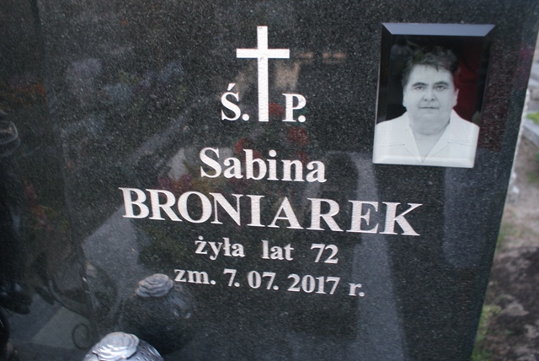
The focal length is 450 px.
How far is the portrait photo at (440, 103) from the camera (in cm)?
57.2
